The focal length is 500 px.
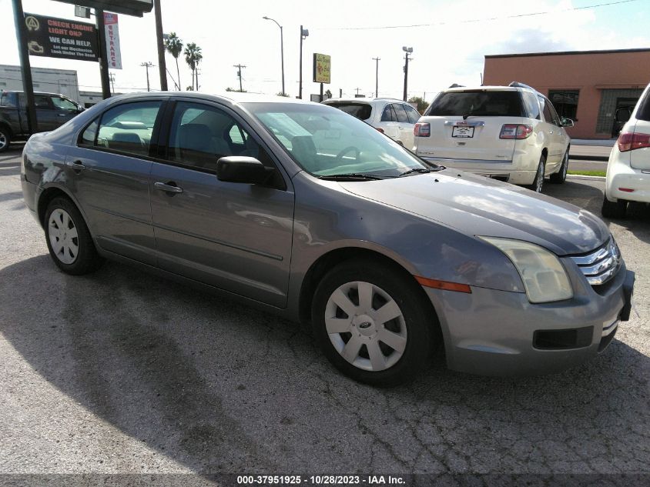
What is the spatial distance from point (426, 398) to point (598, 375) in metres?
1.02

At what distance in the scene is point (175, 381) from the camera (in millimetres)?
2753

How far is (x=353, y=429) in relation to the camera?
2360mm

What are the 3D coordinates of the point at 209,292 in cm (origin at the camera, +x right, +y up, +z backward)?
(-77, -33, -336)

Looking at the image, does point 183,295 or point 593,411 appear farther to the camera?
point 183,295

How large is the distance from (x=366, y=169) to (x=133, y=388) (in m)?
1.87

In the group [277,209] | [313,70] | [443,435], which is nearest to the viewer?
[443,435]

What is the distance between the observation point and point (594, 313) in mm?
2351

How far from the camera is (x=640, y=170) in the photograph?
5.56 m

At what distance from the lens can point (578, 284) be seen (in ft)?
7.75

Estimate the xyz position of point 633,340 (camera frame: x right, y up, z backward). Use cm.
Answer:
(197, -62, -321)

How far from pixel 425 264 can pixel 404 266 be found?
0.11 m

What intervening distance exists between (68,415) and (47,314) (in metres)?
1.42

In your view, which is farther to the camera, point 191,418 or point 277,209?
point 277,209

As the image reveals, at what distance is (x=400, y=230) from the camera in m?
2.47

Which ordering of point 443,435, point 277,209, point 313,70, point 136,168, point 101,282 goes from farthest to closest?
point 313,70
point 101,282
point 136,168
point 277,209
point 443,435

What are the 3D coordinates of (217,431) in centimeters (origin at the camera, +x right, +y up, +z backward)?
(-50, -87, -232)

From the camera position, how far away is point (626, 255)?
4.97m

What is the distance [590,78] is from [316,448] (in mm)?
37184

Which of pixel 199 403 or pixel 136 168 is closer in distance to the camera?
pixel 199 403

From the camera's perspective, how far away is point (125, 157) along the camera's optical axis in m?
3.68

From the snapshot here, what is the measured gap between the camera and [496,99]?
723cm

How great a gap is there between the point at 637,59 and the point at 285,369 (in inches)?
1448
